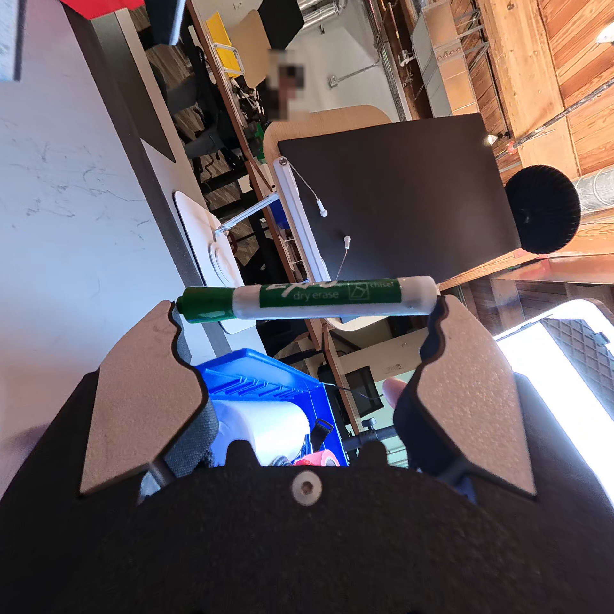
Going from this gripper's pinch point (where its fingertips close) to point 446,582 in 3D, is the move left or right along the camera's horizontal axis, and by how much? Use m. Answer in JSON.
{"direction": "right", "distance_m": 0.022}

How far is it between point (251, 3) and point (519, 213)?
16.740 ft

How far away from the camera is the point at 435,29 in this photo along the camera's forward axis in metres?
2.51

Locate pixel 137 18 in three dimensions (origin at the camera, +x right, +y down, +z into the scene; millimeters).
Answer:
(-1750, -2972, 2652)

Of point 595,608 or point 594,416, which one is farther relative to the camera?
point 594,416

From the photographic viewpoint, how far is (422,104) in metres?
4.06

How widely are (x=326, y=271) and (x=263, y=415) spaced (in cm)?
21.8

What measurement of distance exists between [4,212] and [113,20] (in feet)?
1.45

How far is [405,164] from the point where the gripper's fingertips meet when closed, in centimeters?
41.9

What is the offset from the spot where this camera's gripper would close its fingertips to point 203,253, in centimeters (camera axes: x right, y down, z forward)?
(-15.5, -7.2, 24.4)

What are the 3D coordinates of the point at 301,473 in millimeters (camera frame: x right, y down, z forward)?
(-1, 33, 52)

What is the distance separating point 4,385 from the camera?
0.12 m

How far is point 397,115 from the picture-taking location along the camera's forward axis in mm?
4148

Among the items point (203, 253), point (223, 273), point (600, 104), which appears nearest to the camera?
point (203, 253)

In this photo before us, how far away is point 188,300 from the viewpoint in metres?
0.12

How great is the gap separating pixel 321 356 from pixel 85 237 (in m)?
4.84

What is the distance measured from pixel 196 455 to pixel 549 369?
386mm

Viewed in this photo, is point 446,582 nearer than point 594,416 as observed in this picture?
Yes

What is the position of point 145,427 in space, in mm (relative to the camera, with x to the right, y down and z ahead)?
(-40, 30, 64)

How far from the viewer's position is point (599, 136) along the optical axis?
217.3 centimetres

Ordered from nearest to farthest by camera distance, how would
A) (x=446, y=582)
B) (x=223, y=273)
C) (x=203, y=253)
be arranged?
(x=446, y=582) < (x=203, y=253) < (x=223, y=273)

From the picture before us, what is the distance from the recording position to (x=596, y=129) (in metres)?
2.18

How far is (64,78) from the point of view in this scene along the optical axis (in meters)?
0.24

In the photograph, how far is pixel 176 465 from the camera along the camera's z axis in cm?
6.3

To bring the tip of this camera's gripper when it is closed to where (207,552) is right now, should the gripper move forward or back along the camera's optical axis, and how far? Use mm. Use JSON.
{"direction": "back", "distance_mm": 102}

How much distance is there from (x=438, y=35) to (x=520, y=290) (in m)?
3.24

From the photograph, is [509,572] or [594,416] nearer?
[509,572]
